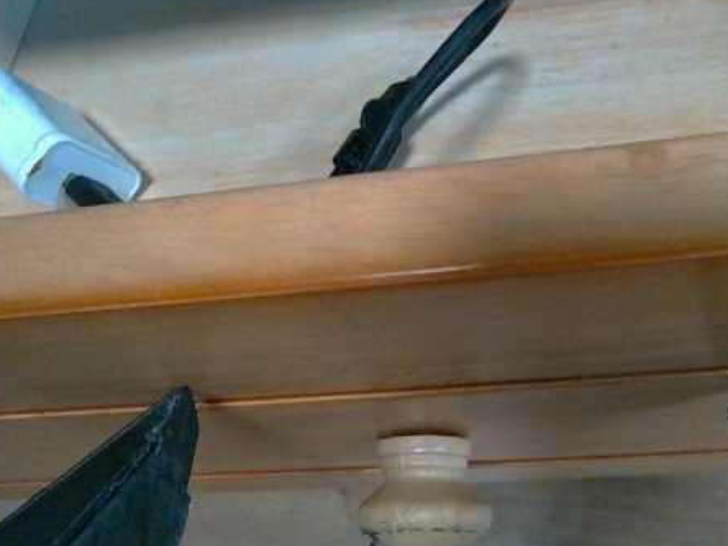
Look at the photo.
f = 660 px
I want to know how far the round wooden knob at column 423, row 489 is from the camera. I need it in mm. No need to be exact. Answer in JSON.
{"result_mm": 114}

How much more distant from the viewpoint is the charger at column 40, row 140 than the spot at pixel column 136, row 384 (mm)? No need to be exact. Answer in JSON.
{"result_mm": 101}

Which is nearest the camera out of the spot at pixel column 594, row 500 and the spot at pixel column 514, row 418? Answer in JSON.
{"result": "spot at pixel column 514, row 418"}

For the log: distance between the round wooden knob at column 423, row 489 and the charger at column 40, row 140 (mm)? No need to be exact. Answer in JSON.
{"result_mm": 160}

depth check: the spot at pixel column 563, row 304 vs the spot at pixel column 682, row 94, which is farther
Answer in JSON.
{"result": "spot at pixel column 682, row 94"}

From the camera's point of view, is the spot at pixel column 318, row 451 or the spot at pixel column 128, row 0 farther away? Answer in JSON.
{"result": "spot at pixel column 128, row 0"}

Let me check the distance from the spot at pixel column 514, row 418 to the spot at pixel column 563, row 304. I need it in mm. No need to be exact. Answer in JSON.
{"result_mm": 48}

